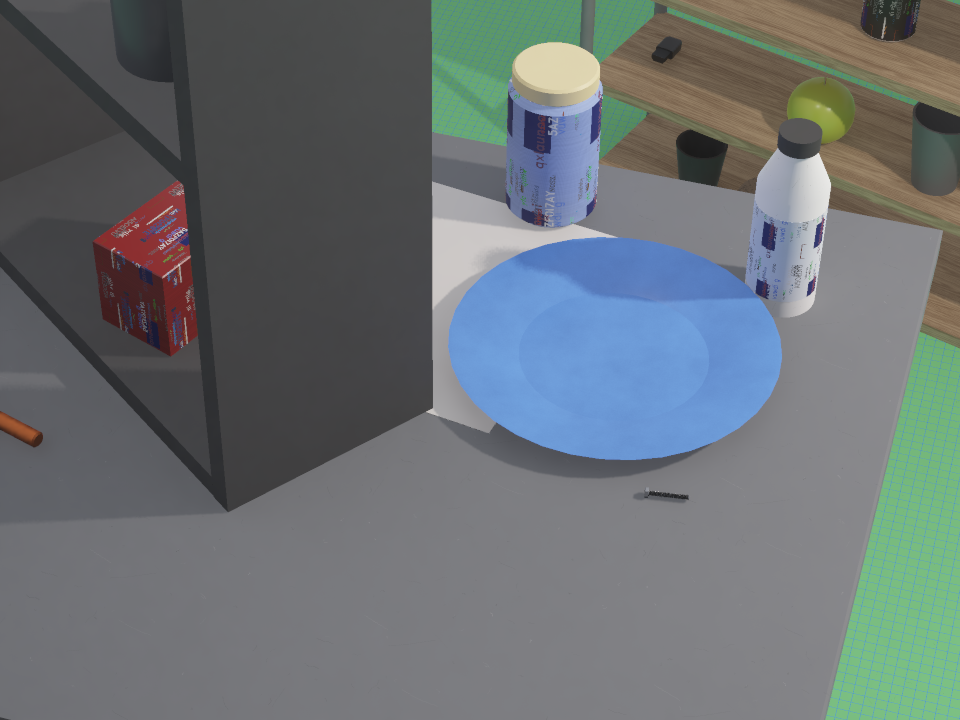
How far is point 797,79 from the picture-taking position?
292.4 centimetres

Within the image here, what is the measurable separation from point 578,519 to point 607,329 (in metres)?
0.186

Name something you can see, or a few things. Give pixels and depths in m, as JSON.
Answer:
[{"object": "plate", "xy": [615, 348], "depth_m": 1.622}]

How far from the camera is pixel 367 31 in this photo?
4.383 ft

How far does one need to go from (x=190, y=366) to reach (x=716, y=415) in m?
0.366

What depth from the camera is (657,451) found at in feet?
5.017

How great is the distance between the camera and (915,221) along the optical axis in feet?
9.759

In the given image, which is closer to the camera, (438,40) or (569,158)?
(569,158)

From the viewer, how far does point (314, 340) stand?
146.1 centimetres

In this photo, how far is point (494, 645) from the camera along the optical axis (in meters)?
1.422

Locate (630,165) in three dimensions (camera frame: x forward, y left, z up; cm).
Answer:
(305.6, -20.2, 26.1)

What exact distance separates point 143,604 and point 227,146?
12.34 inches

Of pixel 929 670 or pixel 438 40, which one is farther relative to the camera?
pixel 438 40

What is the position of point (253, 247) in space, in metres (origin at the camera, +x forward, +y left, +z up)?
(1.378, 0.137, 0.068)

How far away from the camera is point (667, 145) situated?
10.139 feet

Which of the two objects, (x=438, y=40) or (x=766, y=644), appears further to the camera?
(x=438, y=40)

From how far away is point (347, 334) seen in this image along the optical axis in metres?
1.478

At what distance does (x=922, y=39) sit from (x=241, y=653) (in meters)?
1.559
